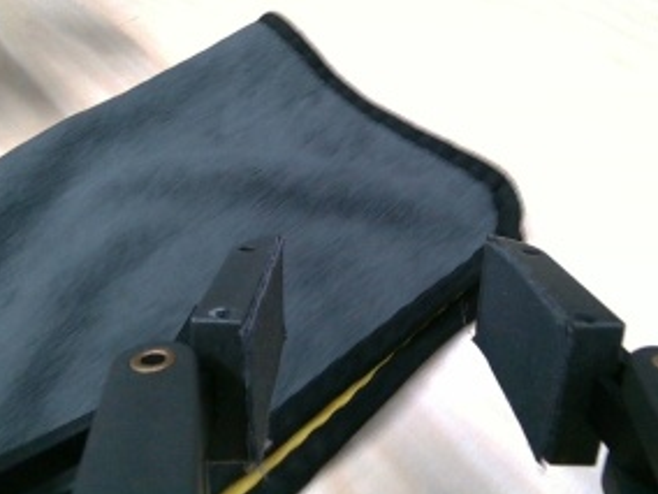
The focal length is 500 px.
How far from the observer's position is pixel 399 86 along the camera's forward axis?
0.253 metres

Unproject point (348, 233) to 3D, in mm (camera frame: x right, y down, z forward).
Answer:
(8, -5, 194)

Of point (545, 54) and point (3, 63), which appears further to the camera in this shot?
point (3, 63)

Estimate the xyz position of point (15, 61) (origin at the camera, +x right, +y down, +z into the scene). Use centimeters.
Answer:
(-18.5, -10.9, 29.3)

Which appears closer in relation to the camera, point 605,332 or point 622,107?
point 605,332

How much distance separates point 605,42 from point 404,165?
0.146 meters

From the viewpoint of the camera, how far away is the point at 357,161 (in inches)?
8.38

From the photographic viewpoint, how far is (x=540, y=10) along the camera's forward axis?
28.3 cm

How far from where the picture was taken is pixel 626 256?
0.613 ft

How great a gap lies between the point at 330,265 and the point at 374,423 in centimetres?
5.7

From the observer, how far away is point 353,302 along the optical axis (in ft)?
0.581

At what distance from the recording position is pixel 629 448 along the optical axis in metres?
0.063

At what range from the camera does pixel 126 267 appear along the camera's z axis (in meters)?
0.190

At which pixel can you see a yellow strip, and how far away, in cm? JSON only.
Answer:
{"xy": [334, 407], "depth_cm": 15.9}

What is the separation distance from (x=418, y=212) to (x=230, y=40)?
5.22 inches

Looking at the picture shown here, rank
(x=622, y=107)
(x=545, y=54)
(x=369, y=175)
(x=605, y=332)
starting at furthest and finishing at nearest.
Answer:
(x=545, y=54)
(x=622, y=107)
(x=369, y=175)
(x=605, y=332)

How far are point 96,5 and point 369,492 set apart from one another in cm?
33.1

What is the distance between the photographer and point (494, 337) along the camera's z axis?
0.094m
